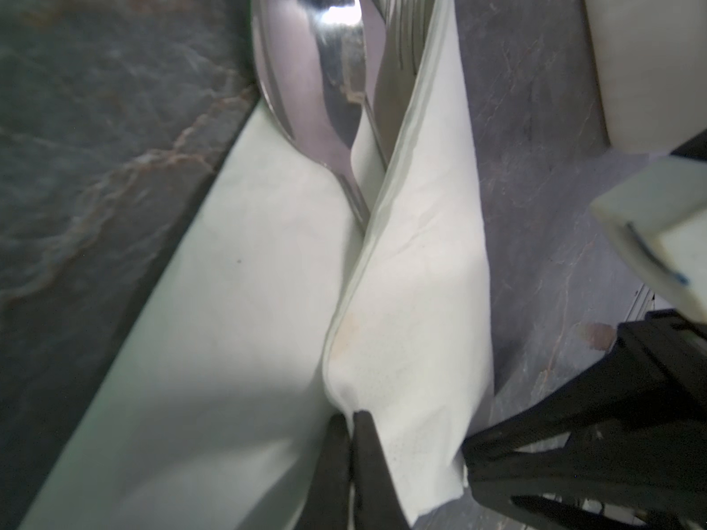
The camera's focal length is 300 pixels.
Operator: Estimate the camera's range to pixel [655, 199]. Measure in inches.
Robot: 3.0 in.
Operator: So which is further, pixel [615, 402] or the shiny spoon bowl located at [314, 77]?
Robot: Pixel [615, 402].
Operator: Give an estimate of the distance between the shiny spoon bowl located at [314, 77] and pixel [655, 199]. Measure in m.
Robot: 0.090 m.
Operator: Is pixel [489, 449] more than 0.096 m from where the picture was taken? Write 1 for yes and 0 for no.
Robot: 1
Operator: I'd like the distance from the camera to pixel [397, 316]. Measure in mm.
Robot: 101 mm.
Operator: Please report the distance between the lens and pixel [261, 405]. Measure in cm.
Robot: 7.8 cm.
